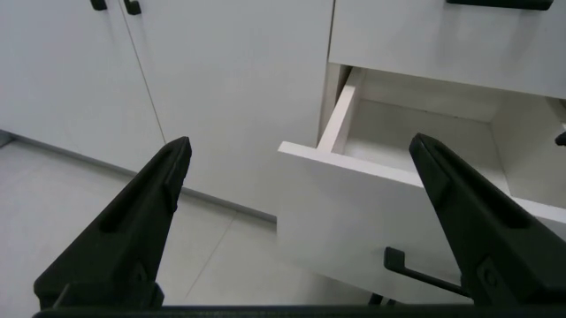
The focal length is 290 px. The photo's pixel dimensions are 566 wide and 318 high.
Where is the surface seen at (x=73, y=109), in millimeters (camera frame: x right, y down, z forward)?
(-541, -140, 740)

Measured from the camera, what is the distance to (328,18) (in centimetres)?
40.8

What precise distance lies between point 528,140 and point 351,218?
0.37m

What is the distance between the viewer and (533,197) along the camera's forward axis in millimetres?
422

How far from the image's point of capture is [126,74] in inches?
23.68

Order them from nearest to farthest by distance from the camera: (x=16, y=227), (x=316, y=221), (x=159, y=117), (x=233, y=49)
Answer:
(x=316, y=221), (x=233, y=49), (x=159, y=117), (x=16, y=227)

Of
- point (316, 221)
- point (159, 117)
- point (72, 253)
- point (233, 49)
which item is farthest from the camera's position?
point (159, 117)

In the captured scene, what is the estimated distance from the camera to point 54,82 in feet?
2.30

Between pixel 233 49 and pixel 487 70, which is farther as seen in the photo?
pixel 233 49

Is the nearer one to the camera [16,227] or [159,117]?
[159,117]

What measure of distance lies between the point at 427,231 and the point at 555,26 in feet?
0.95

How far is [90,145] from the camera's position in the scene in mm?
811

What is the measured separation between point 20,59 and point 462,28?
93.2 cm

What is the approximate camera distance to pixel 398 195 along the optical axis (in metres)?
0.28

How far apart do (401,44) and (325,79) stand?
12.1cm

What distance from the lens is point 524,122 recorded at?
1.586ft

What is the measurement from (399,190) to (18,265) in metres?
0.93

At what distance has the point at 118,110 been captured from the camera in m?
0.68

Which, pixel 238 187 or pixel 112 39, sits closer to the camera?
pixel 112 39

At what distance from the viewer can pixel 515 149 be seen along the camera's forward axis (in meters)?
0.49

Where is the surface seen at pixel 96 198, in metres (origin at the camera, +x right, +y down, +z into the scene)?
(-0.555, 0.104, 0.854)

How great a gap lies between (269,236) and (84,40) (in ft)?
1.99

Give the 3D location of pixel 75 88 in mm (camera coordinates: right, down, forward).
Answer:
(-498, -181, 687)
